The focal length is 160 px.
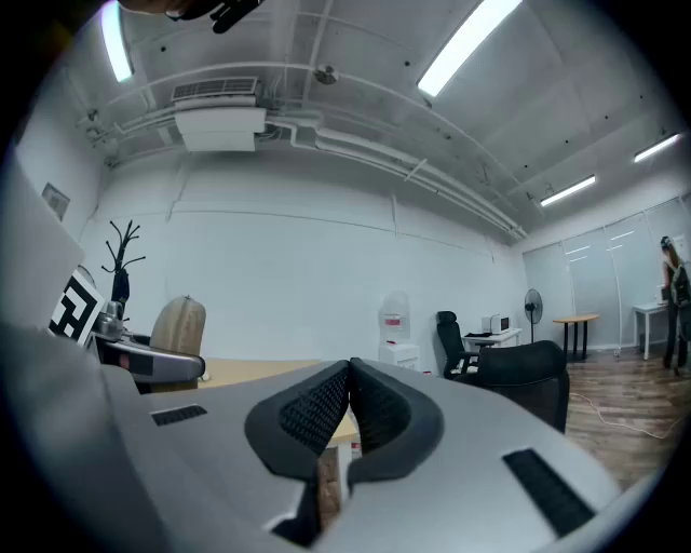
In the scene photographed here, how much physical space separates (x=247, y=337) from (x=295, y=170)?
76.85 inches

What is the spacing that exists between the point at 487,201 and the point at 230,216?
356.4 cm

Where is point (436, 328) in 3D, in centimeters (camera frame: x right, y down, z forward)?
(114.4, 65.4, 189.6)

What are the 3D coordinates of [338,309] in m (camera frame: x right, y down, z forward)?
(-0.084, 0.320, 1.630)

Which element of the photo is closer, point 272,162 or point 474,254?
point 272,162

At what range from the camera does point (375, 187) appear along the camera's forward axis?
6.786ft

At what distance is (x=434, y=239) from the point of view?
222.1 cm

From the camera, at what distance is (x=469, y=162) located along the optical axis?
227.1cm

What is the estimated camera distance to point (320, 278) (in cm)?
163.4

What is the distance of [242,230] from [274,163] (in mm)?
982

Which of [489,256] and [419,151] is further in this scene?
[489,256]

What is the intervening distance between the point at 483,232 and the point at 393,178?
2.25 meters

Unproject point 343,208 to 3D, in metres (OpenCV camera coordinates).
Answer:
(-0.035, -0.811, 1.859)

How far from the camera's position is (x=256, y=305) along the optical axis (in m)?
1.42

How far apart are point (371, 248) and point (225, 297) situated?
1613mm

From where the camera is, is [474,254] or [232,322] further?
[474,254]

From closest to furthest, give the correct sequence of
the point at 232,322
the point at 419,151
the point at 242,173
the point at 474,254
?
1. the point at 232,322
2. the point at 242,173
3. the point at 419,151
4. the point at 474,254

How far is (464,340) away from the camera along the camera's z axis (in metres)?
2.01

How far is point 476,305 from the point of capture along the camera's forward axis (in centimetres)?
229.5

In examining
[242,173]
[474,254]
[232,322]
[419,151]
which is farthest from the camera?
[474,254]

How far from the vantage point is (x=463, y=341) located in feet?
6.61

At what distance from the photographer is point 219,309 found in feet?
4.29

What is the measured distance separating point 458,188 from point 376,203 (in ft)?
4.20
